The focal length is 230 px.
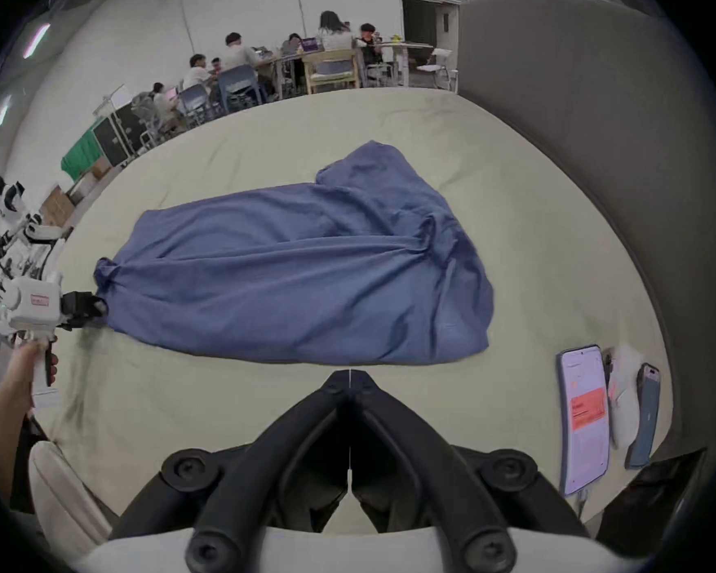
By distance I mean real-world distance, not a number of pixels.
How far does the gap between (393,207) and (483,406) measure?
27.9 centimetres

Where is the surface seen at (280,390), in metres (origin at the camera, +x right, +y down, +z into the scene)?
(-0.073, 0.100, 0.201)

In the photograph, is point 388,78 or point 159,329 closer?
point 159,329

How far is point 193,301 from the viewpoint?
26.1 cm

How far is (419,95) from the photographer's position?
726mm

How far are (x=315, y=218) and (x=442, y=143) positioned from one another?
14.37 inches

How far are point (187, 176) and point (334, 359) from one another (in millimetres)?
643

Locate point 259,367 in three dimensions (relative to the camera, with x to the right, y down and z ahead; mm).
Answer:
(-99, 83, 213)

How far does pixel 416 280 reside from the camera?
0.845 ft

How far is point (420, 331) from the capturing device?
226 millimetres

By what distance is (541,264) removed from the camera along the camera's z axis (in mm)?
255

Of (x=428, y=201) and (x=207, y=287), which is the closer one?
(x=207, y=287)

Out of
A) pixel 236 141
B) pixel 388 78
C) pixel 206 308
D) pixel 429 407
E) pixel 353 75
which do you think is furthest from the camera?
pixel 388 78

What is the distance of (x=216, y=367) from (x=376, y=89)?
1221 mm

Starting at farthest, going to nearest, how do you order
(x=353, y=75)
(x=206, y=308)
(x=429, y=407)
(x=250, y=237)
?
(x=353, y=75), (x=250, y=237), (x=206, y=308), (x=429, y=407)

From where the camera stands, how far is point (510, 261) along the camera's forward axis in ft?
0.860

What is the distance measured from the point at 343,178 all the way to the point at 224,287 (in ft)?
0.866

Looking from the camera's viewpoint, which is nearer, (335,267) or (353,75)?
(335,267)

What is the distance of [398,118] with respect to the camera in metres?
0.542

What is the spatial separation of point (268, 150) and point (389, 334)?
528 millimetres

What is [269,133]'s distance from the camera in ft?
1.841

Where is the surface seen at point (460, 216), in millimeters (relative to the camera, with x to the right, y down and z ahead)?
(151, -101, 311)

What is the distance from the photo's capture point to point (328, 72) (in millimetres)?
1763
